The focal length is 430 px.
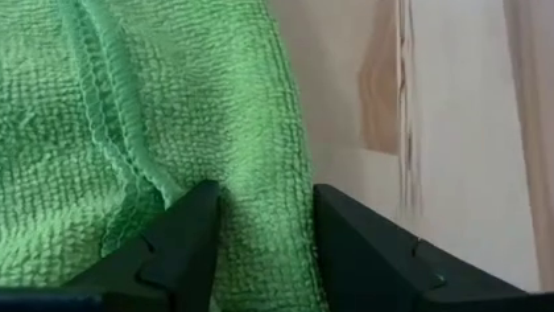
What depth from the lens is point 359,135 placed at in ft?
0.412

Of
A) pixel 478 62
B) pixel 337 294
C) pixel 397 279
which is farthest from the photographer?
pixel 478 62

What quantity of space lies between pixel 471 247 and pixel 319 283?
50 millimetres

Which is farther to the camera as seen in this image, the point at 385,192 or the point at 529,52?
the point at 529,52

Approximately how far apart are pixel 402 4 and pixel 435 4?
13 mm

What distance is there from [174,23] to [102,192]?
5.2 cm

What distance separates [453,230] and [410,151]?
24 mm

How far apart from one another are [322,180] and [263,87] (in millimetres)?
30

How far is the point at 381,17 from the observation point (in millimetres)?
140

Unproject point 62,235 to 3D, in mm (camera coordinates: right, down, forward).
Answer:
(-50, 19, 96)

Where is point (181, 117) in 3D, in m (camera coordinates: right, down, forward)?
(-0.025, -0.010, 0.111)

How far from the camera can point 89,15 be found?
0.113m

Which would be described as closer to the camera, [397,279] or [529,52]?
[397,279]

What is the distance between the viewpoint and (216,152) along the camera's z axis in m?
0.111

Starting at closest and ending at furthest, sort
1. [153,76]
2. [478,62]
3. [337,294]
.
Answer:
[337,294], [153,76], [478,62]

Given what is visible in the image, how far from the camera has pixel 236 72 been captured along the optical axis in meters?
0.115

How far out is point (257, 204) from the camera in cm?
10.4

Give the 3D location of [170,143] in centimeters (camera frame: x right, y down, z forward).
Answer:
(-2.8, -0.3, 10.8)

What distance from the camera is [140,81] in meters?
0.110

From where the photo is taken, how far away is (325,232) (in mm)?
95

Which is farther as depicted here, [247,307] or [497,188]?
[497,188]

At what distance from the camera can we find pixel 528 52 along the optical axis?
153mm

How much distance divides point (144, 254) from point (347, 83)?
8.4cm
